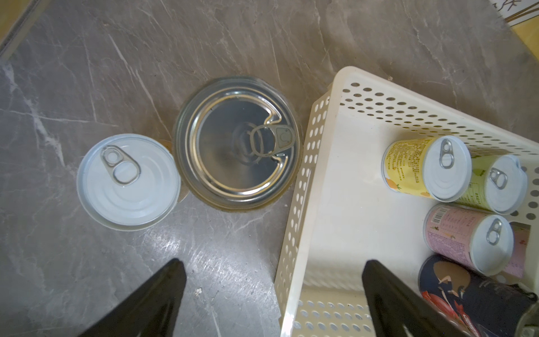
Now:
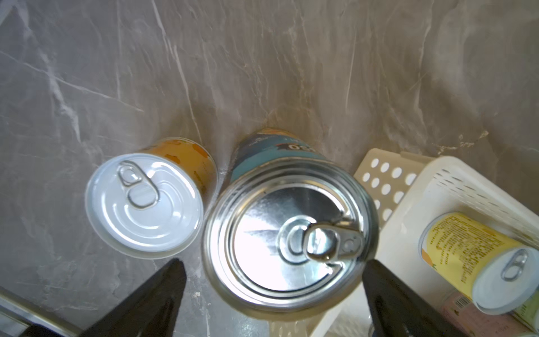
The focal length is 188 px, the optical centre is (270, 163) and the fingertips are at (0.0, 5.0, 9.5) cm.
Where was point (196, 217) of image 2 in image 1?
[174, 179]
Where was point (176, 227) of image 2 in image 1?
[160, 195]
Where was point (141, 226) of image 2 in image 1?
[129, 201]
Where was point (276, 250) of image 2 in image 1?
[234, 156]
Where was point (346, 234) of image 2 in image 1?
[279, 129]
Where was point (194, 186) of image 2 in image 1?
[167, 152]
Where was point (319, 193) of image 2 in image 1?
[250, 102]
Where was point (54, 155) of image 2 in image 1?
[40, 184]
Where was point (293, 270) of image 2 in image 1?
[251, 169]
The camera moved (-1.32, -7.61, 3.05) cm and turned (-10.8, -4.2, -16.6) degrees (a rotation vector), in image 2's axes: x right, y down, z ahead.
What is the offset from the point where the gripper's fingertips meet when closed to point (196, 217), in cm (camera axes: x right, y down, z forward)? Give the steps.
Same point in image 1: (174, 179)
Lens distortion: small
Corrected for the turn = (174, 179) rotated by (10.8, 4.2, 16.6) degrees = (194, 118)
Parallax in y = 118 - 217 = -99 px
Pixels from centre = 118 - 163 = -45 px
Depth = (focal length · move down - pixels from centre · move ahead) / parallax = (188 · (-7.61) - (-45) · 3.05) / (-99) = (-1430.68 - (-137.25)) / (-99) = -1293.43 / (-99) = 13.1 cm
Right of the camera ≈ -5.1 cm
Down from the camera ≈ 3.5 cm
From the fingertips = (right, down, depth) - fingertips = (-5.1, 3.5, 13.1) - (0.0, 5.0, 9.5) = (-5.1, -1.5, 3.6) cm
Is that point where the fingertips would close? no
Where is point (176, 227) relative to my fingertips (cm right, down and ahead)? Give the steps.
Same point in image 1: (160, 195)
Lens distortion: small
Corrected for the turn = (160, 195) rotated by (10.8, 4.2, 16.6) degrees = (178, 130)
Parallax in y = 130 - 227 = -97 px
Pixels from centre = 130 - 163 = -33 px
Depth = (focal length · move down - pixels from centre · move ahead) / parallax = (188 · (-7.61) - (-33) · 3.05) / (-97) = (-1430.68 - (-100.65)) / (-97) = -1330.03 / (-97) = 13.7 cm
Right of the camera ≈ -6.9 cm
Down from the camera ≈ 4.4 cm
From the fingertips = (right, down, depth) - fingertips = (-6.9, 4.4, 13.7) - (0.0, 5.0, 9.5) = (-6.9, -0.6, 4.2) cm
Is that point where the fingertips would close? no
